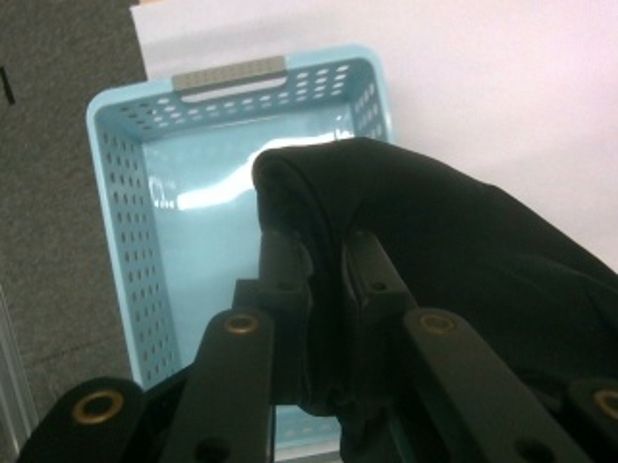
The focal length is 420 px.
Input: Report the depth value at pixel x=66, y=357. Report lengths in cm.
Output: I'd say 99.0 centimetres.
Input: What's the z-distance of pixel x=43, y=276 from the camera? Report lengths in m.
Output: Around 0.982 metres.
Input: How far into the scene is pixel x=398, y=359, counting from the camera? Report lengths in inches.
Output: Somewhere near 3.0 inches.
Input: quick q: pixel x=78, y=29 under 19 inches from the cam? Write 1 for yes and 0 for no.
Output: 0
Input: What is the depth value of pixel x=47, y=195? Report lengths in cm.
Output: About 97.9 centimetres.
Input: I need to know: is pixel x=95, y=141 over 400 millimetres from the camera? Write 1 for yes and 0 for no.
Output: 0
